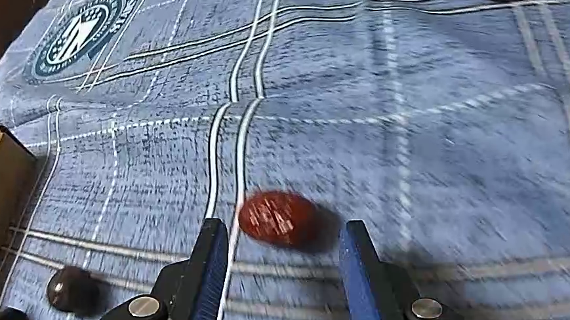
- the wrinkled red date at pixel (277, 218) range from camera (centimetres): 14
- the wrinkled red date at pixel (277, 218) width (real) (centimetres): 2
